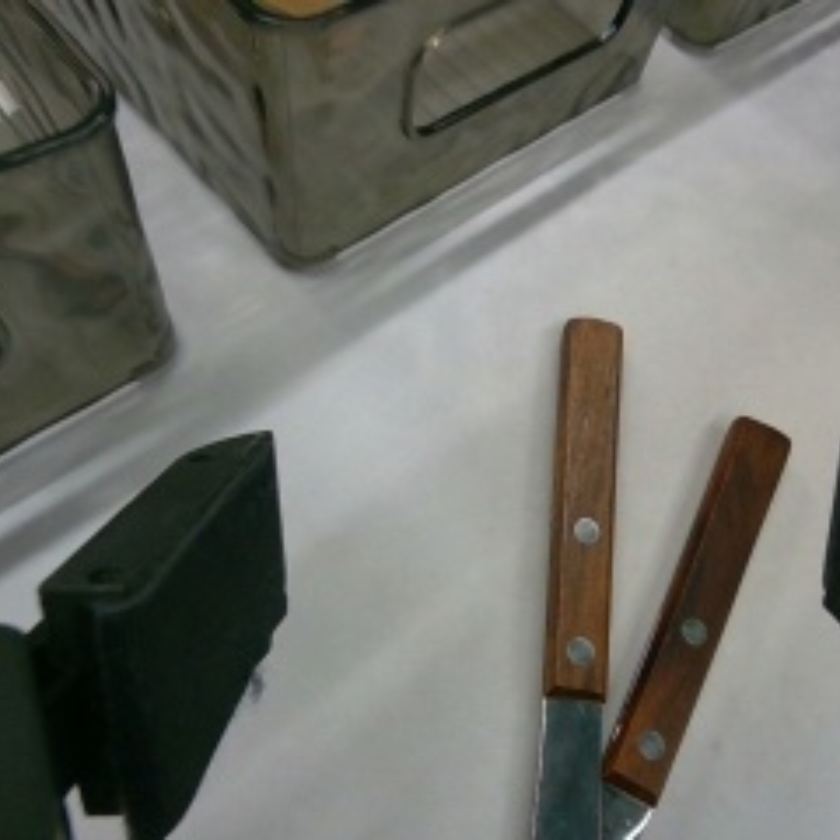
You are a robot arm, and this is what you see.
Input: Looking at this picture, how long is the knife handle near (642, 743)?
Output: Around 3.7 in
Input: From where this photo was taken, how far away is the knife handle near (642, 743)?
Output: Around 6.2 in
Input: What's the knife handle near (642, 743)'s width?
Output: Around 0.6 in
